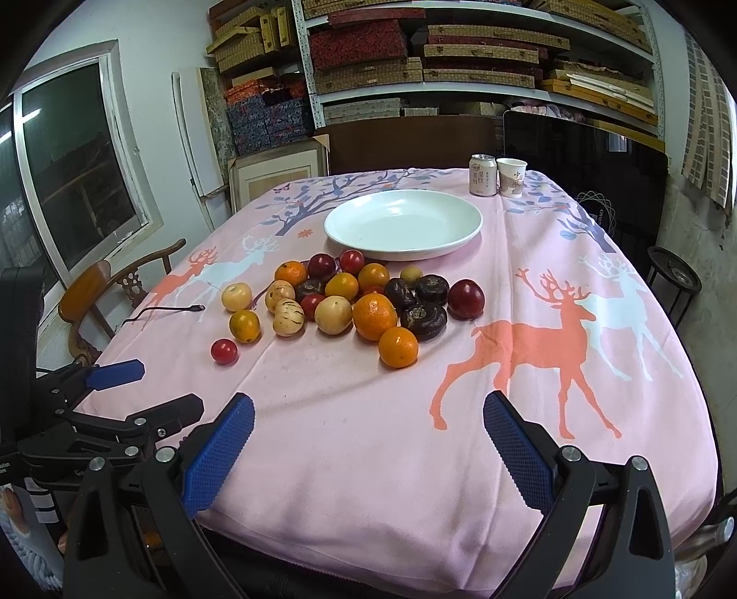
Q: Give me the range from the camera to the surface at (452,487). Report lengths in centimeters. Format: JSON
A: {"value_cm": 16.3}
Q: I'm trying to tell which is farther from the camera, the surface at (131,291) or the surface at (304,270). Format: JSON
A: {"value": "surface at (131,291)"}
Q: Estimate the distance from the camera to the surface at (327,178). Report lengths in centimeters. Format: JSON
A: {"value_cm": 81.6}
